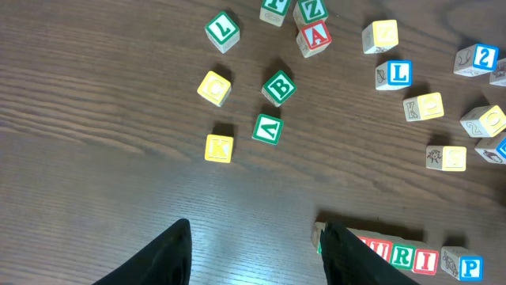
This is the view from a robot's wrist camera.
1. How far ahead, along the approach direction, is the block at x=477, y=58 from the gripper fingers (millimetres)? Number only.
255
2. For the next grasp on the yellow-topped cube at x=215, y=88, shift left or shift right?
left
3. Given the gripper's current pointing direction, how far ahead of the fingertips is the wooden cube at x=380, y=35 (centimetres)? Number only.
26.1
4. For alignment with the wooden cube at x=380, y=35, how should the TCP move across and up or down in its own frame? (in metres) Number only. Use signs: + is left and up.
(-0.151, 0.053)
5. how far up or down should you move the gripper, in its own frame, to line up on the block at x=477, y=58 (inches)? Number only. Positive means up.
1.1
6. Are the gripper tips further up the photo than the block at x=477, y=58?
no
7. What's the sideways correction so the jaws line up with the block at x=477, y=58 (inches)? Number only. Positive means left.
-10.7
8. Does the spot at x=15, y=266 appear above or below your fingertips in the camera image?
below
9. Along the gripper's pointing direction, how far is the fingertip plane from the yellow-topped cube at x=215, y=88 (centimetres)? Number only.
22.5
